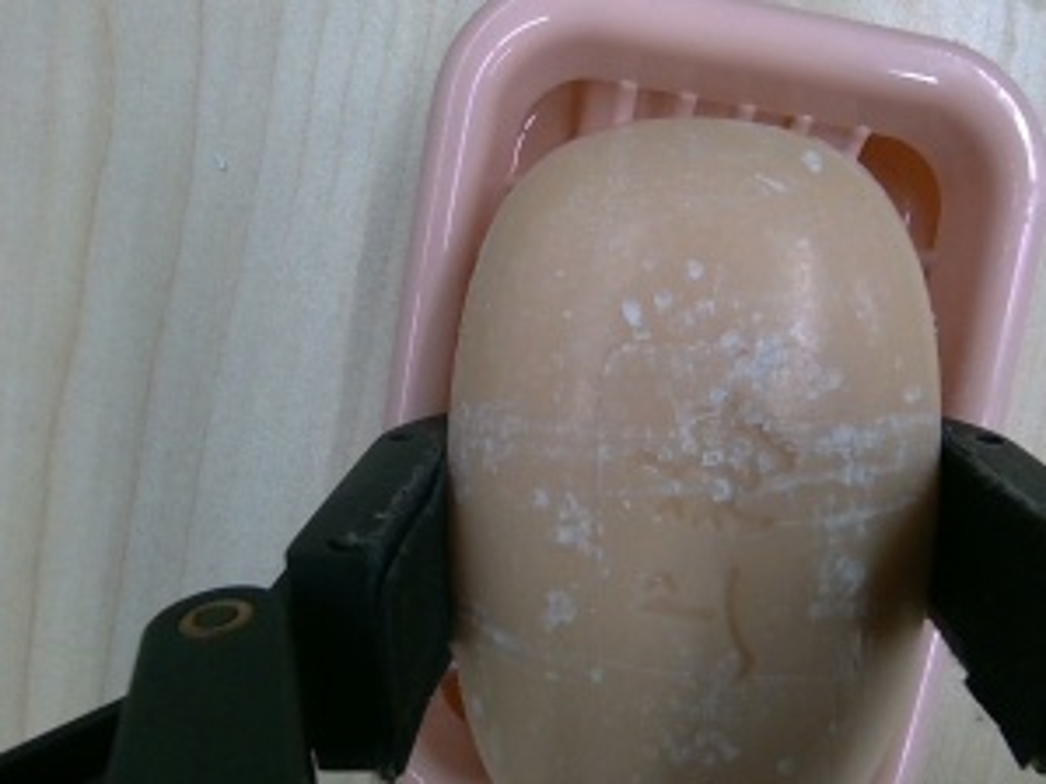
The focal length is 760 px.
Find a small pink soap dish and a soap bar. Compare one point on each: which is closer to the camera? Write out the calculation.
Small pink soap dish: pixel (564, 68), depth ≈ 10.5 cm
Soap bar: pixel (694, 397), depth ≈ 7.3 cm
Compare the depths: 7.3 < 10.5
Closer to the camera: soap bar
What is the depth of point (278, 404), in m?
0.13
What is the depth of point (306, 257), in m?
0.13
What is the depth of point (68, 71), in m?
0.12
